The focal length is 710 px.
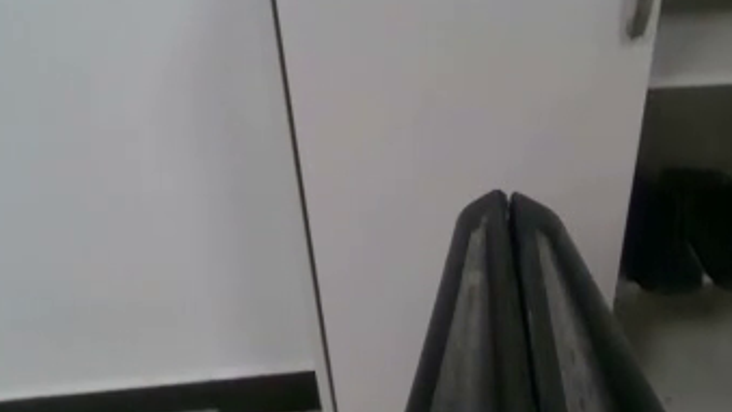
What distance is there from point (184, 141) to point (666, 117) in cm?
48.9

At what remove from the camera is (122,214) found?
750 millimetres

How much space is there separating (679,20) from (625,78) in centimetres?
18.3

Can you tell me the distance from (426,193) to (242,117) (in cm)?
28.3

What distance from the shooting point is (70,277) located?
0.79 metres

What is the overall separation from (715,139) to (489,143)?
40.1 cm

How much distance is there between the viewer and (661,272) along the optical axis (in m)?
0.57

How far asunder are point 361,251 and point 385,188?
52 mm

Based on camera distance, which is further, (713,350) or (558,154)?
(713,350)

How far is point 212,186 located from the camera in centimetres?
73.8

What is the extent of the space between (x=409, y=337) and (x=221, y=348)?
37.8 cm

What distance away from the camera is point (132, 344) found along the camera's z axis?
84.3cm

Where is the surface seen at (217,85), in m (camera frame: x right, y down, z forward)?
(-0.135, -0.111, 0.682)

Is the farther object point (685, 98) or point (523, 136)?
point (685, 98)

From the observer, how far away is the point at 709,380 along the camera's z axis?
720mm

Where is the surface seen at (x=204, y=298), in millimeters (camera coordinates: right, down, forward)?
(-178, 105, 811)

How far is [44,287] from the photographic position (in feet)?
2.61

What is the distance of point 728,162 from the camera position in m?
0.73

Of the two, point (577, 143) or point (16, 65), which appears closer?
point (577, 143)

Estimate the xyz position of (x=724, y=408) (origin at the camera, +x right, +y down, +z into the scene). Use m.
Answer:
(0.375, 0.212, 0.687)

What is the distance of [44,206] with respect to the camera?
74.3 centimetres
